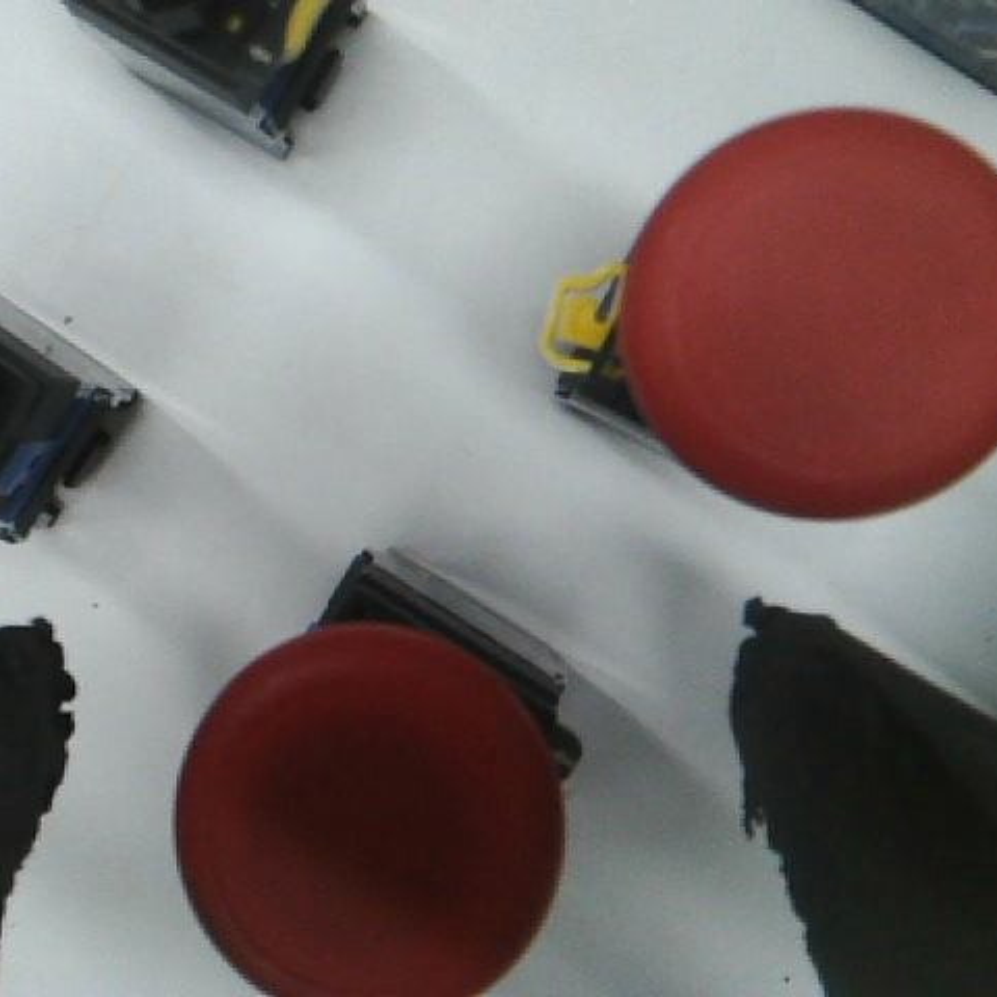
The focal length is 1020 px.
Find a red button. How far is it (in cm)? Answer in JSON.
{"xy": [370, 800], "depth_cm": 9.9}
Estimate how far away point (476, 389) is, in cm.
17.1
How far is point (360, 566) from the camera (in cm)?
15.0
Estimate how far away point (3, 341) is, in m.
0.15
